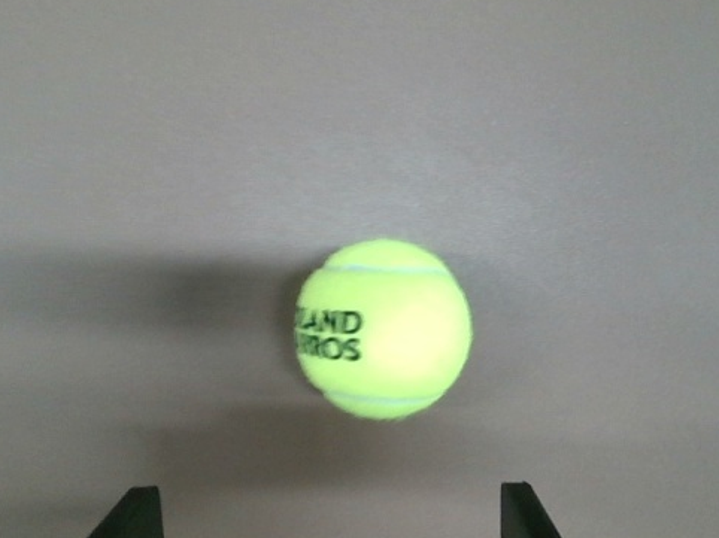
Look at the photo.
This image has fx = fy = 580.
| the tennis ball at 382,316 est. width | 6 cm |
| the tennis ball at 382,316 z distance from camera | 19 cm |
